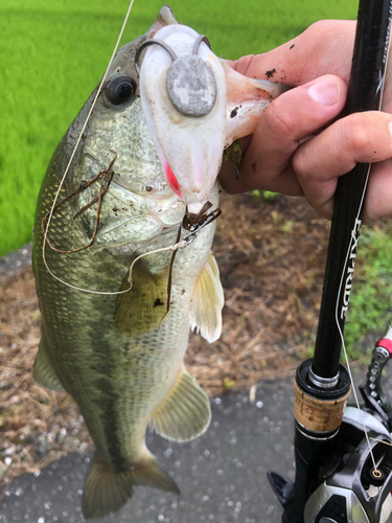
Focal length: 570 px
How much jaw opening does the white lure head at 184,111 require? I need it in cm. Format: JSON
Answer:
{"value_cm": 2.6}
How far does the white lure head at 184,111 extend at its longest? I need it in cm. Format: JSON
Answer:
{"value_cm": 6.2}
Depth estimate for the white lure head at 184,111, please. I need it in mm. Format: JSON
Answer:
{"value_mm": 186}
